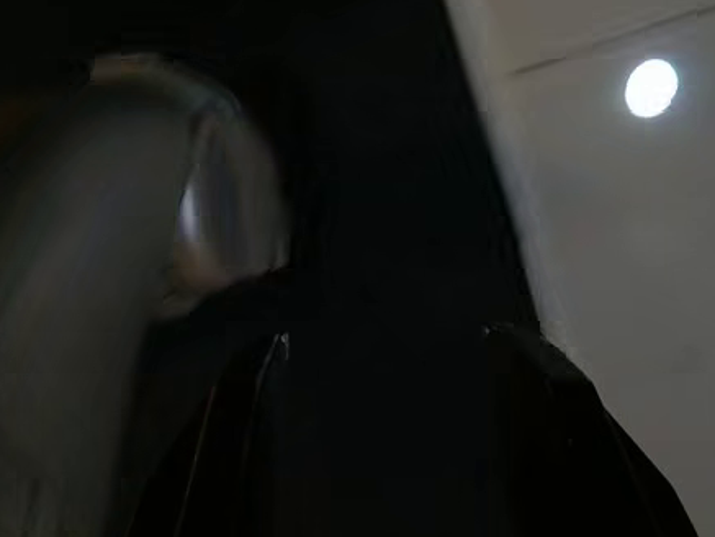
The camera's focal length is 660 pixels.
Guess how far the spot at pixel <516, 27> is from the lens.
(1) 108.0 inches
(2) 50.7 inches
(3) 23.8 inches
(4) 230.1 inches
(3)
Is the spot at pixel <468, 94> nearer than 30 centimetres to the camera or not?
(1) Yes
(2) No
(2)
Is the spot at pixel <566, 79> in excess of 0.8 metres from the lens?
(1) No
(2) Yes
(1)
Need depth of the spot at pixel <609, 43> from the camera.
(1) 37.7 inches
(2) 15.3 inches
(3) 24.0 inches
(3)
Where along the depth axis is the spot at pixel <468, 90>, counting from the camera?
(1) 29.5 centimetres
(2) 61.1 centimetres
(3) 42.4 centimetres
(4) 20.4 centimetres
(2)
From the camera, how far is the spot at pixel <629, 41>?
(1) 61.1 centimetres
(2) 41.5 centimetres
(1)
